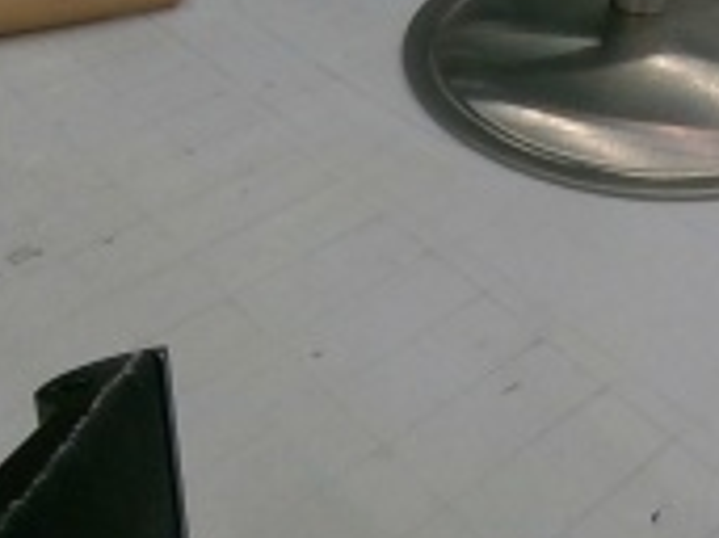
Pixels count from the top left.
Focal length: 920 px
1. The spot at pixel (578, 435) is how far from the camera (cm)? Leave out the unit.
18.8
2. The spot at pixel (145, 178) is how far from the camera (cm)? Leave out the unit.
25.9
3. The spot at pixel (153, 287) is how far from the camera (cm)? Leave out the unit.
22.7
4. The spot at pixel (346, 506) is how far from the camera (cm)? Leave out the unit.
17.8
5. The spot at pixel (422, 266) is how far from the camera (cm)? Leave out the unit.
22.9
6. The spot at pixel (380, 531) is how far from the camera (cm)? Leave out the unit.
17.3
